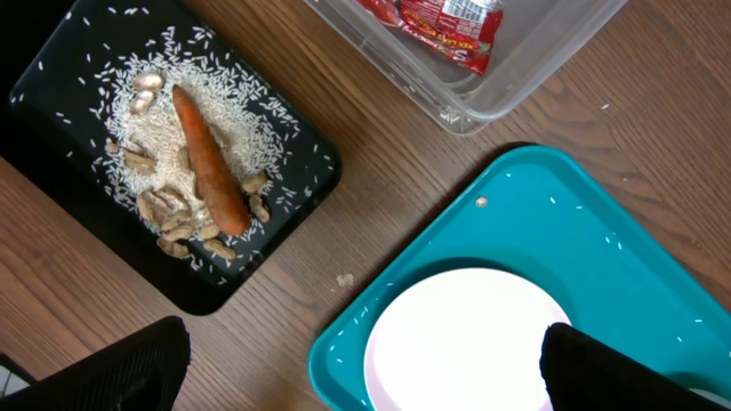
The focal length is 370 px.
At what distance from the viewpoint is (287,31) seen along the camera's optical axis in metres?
0.300

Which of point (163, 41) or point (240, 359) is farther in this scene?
point (240, 359)

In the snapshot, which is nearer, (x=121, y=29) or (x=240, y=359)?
(x=121, y=29)

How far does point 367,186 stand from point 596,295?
225 mm

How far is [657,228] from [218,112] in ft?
1.270

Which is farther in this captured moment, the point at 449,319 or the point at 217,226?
the point at 449,319

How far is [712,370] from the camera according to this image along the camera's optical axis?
334mm

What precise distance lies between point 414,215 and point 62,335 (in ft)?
1.176

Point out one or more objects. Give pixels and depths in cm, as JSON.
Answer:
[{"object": "red wrapper", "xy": [440, 23], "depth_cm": 27.2}, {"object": "black tray", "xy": [291, 160], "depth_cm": 31.5}, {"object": "orange carrot stick", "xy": [209, 160], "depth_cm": 29.8}]

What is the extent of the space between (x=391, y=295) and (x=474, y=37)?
0.221 meters

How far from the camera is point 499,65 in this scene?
297 mm

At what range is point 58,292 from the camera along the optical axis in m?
0.349

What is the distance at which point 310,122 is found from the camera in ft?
1.004

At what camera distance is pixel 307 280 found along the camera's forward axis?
0.338m

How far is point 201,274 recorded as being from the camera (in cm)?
33.7

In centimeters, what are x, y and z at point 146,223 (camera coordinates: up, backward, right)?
(-1.5, -32.9, -19.6)

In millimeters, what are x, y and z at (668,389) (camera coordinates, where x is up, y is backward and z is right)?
(-31, -61, 51)

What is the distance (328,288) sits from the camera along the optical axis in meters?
0.338
